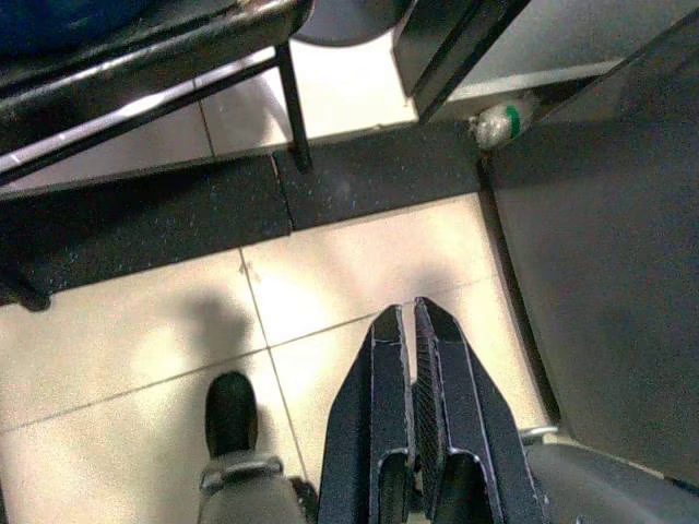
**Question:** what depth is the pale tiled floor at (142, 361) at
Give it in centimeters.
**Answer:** 61.4 cm

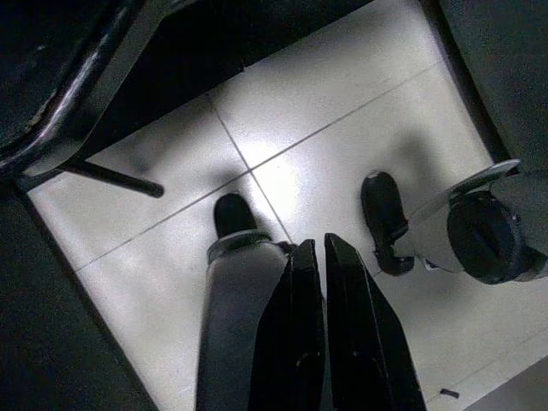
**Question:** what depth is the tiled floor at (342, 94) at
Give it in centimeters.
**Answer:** 62.2 cm

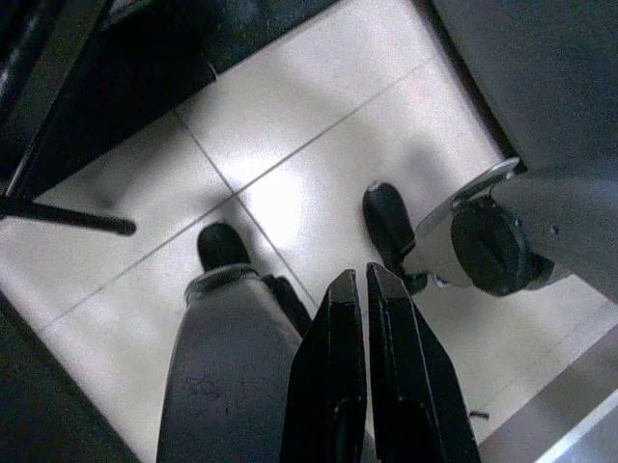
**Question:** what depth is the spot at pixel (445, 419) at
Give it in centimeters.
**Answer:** 6.6 cm

